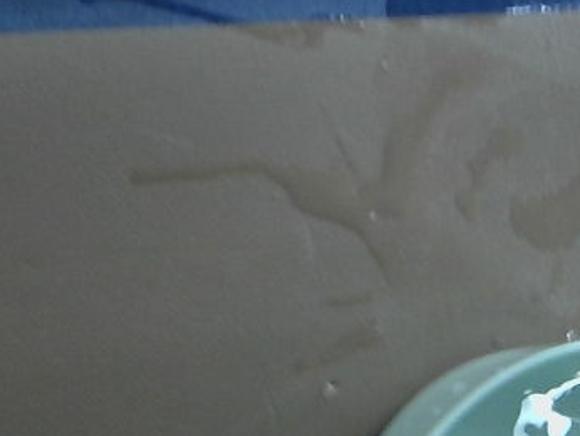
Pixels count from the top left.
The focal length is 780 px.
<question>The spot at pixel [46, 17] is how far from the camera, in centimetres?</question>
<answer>18.2</answer>
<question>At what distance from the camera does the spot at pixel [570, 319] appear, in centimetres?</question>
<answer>20.9</answer>
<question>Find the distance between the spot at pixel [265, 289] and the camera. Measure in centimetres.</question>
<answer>19.3</answer>
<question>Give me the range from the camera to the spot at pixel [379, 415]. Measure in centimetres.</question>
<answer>19.9</answer>
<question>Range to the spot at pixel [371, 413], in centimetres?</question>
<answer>19.9</answer>
